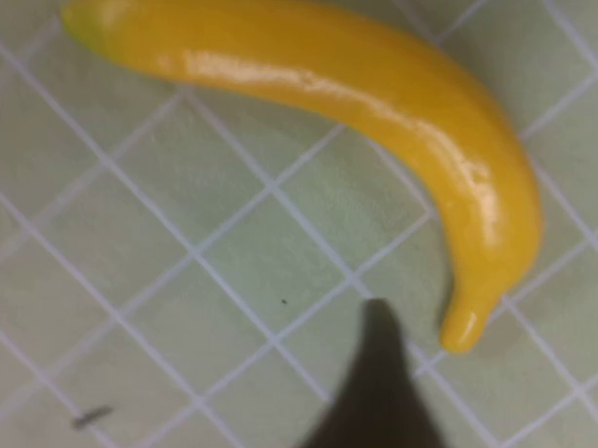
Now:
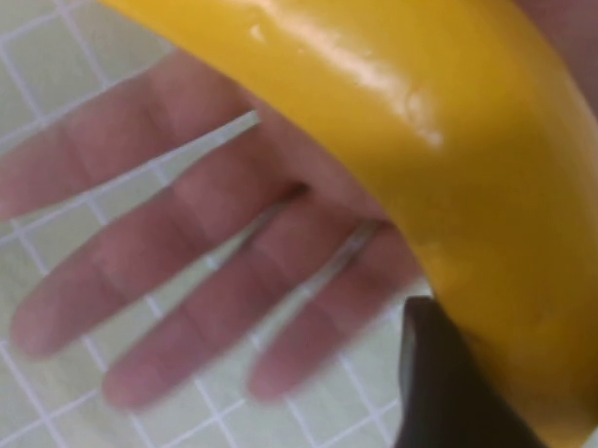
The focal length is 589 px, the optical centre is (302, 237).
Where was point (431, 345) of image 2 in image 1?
on the gripper
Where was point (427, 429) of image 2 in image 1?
on the gripper
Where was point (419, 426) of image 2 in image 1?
on the gripper
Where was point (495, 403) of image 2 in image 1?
on the gripper
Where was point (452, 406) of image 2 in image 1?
on the gripper
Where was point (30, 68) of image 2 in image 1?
out of view
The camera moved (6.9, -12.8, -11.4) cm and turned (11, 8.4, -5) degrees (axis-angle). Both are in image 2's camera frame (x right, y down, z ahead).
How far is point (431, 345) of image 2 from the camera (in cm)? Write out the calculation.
In image 1: it moves with the camera, so can't triangulate
Depth by eye ≈ 9.2 cm
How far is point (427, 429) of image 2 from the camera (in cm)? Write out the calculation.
In image 1: it moves with the camera, so can't triangulate
Depth by eye ≈ 6.6 cm
